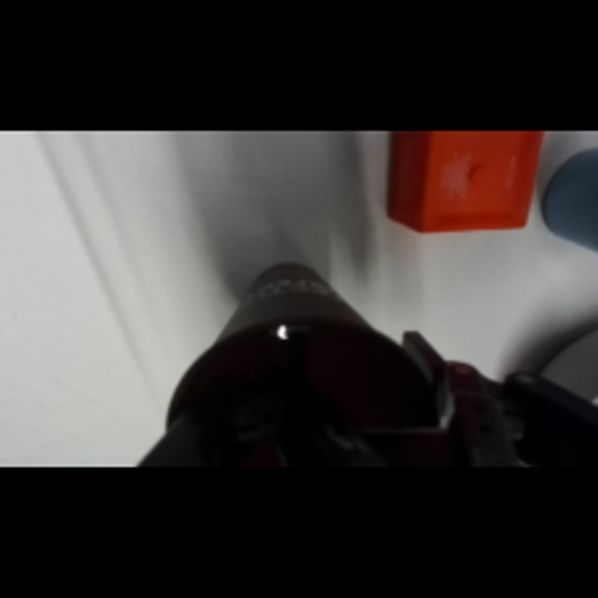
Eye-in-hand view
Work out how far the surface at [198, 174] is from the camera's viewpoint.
0.199 metres.
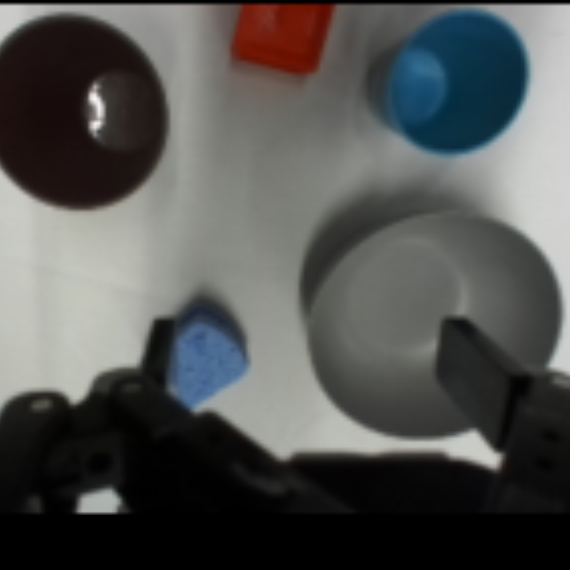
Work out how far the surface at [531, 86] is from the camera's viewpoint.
0.375 metres.
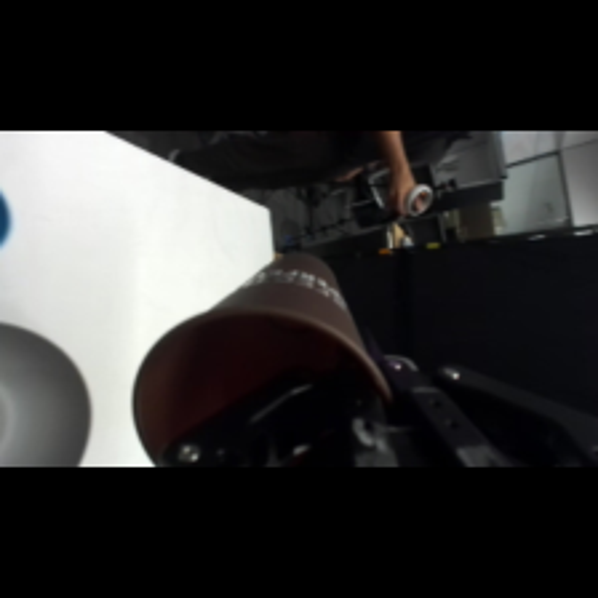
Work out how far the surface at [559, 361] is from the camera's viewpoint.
0.869 metres.
